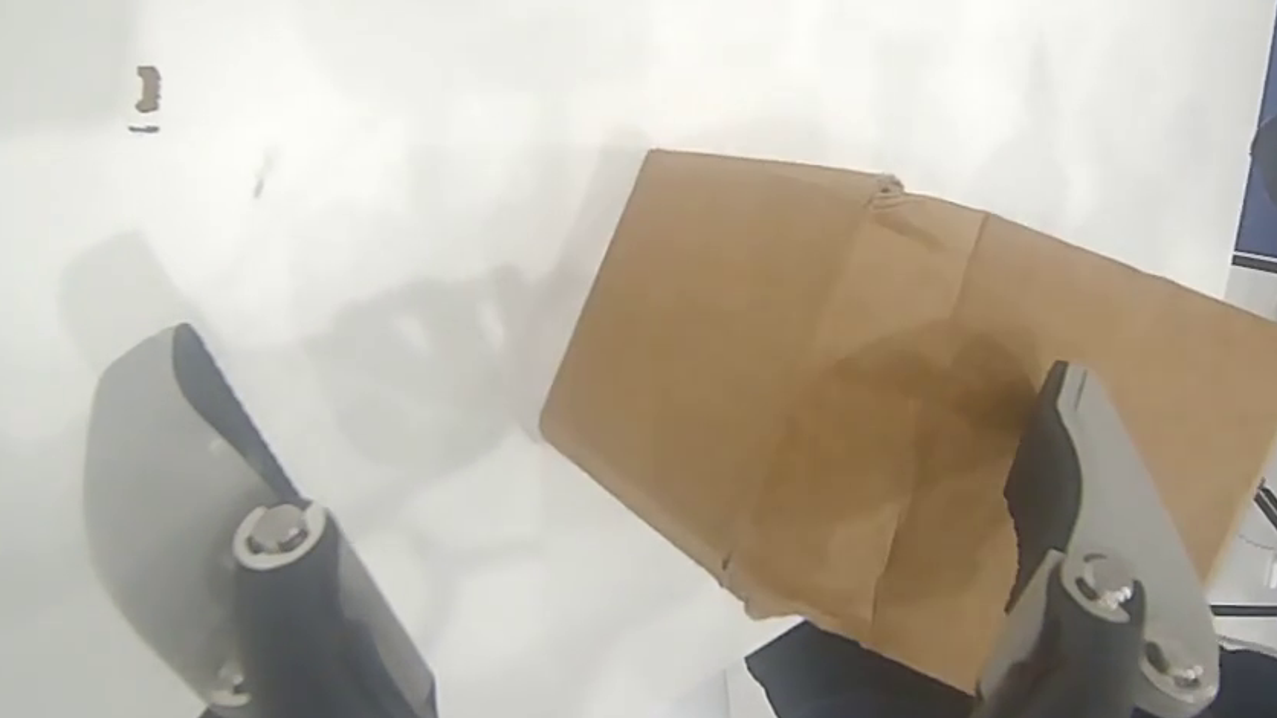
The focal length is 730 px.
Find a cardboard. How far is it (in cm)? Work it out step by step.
Position in the image: (807, 367)
Opposite edges: (840, 631), (996, 218)
Size in the image = √((996 - 840)² + (631 - 218)²) = 441 px
Physical size ≈ 8.3 cm
Distance = focal length × physical size / size in the image = 730 × 8.3 / 441 = 13.7 cm
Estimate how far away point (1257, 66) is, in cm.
39.2
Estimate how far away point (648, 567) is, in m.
0.226
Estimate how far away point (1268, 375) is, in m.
0.122
